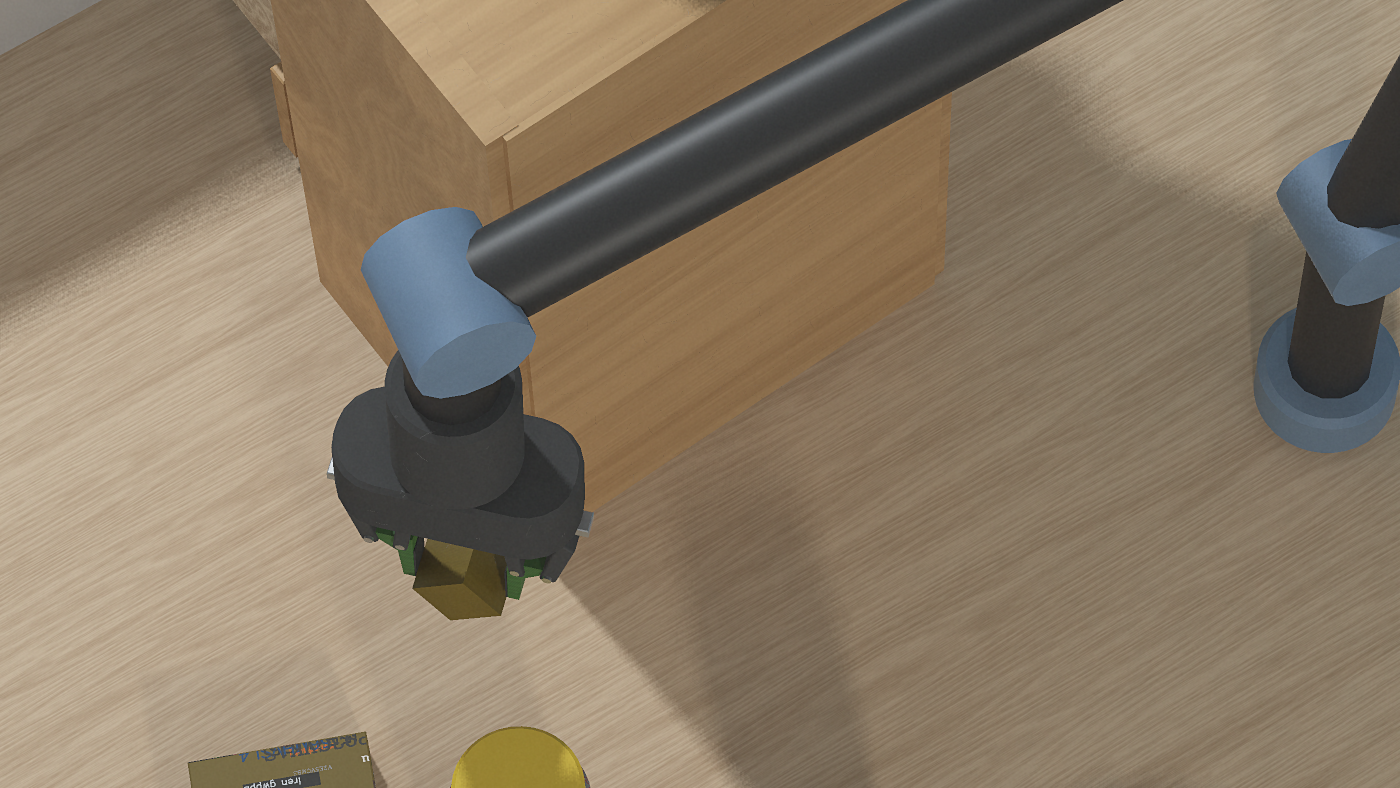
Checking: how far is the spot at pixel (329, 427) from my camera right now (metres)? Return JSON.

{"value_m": 2.78}

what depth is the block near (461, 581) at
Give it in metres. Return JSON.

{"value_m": 2.50}

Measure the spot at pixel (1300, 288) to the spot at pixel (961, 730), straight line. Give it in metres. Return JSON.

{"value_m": 0.27}

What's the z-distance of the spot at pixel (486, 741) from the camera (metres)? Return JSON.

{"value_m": 2.55}

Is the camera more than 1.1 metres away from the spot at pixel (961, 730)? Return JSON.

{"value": true}

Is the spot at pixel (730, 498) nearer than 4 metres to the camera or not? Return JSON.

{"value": true}

